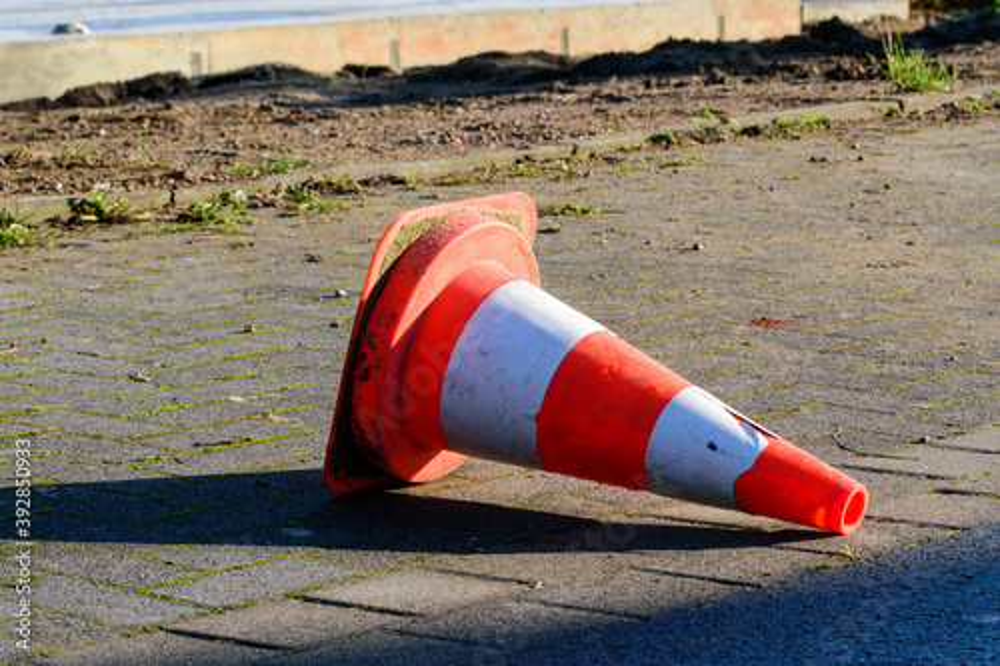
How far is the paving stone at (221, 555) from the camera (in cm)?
591.4
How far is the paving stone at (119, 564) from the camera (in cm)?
578.5
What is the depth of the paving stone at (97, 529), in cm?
618.4
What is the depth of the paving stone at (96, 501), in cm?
653.1
